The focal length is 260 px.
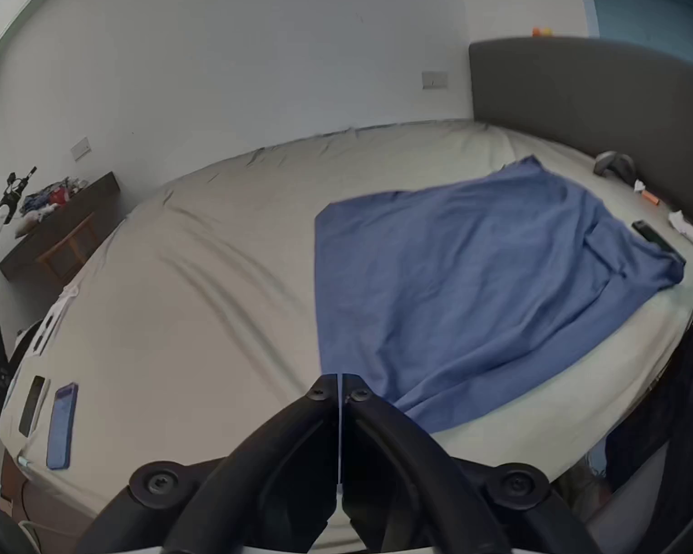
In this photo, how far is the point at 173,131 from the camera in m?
1.017

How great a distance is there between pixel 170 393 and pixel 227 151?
4.285 ft

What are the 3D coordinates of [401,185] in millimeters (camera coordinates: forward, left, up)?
(572, -130, 213)

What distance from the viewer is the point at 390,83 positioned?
111.1cm

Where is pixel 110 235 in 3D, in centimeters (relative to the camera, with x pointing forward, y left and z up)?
(73.5, 94.1, 15.3)

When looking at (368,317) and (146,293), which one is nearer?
(368,317)

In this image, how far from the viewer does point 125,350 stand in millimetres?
293

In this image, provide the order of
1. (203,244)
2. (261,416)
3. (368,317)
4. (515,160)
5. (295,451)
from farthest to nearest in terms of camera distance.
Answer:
(515,160), (203,244), (368,317), (261,416), (295,451)

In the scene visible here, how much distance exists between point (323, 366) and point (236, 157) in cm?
129.4

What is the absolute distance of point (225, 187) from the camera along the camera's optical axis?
80.4cm

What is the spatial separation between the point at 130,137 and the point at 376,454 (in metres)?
1.704

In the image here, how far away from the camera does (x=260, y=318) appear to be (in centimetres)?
31.8

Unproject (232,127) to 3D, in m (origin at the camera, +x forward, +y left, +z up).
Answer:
(1.100, 0.587, 0.773)

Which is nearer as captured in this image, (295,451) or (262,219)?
(295,451)

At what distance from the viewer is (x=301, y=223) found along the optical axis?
19.62 inches

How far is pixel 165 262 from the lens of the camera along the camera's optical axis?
474 millimetres

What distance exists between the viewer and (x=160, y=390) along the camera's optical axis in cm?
24.3

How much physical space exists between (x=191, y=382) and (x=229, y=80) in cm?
135.6

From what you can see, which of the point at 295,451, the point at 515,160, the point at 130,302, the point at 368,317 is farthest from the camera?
the point at 515,160

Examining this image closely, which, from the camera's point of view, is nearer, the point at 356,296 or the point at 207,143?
the point at 356,296

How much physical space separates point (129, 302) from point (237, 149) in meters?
1.091

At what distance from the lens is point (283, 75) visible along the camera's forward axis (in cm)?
99.2

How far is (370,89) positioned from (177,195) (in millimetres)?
1083
